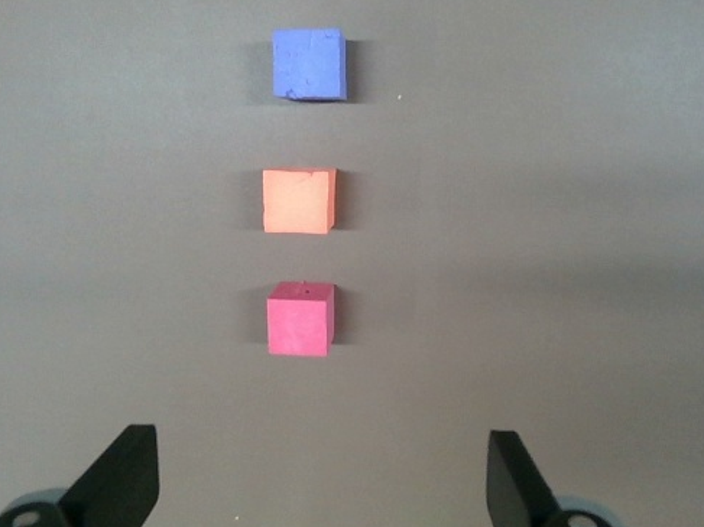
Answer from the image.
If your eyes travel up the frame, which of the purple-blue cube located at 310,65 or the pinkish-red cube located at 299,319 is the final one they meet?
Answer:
the purple-blue cube
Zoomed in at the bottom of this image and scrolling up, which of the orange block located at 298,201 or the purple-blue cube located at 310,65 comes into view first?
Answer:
the orange block
